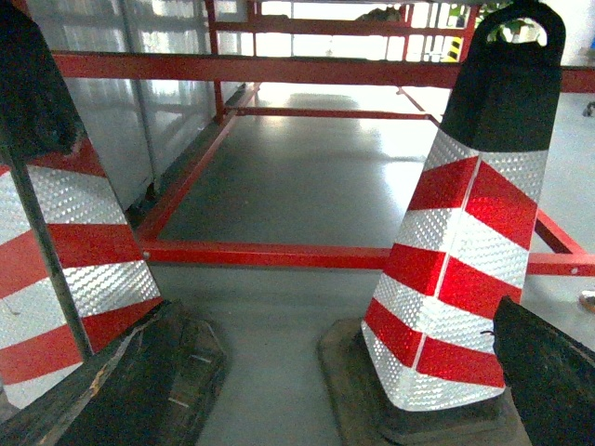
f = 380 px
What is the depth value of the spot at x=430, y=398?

Depth: 57.3 cm.

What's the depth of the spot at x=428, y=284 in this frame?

50.7 cm from the camera.

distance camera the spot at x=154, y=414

Roughly 8.1 cm.

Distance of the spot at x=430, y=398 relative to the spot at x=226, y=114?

My estimate is 185.4 cm.

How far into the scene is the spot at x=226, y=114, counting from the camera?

Roughly 206.7 cm from the viewpoint.

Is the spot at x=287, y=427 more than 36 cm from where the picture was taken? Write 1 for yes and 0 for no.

1

